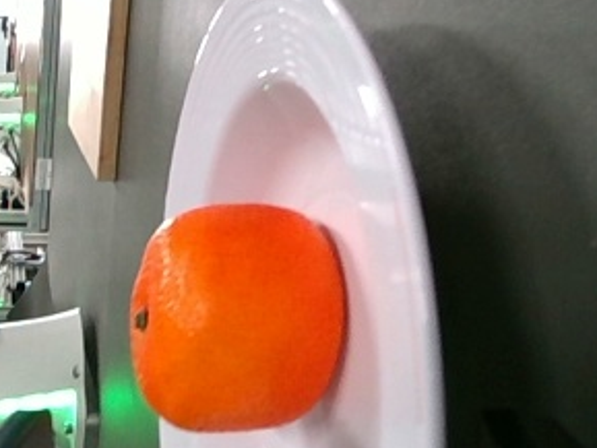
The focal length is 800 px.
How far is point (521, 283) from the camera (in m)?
0.17
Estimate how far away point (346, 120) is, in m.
0.17
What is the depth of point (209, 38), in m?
0.27
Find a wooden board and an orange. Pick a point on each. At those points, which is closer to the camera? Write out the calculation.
Wooden board: pixel (100, 81), depth ≈ 70.8 cm
Orange: pixel (238, 300), depth ≈ 21.5 cm
Compare the depths: 21.5 < 70.8
Answer: orange
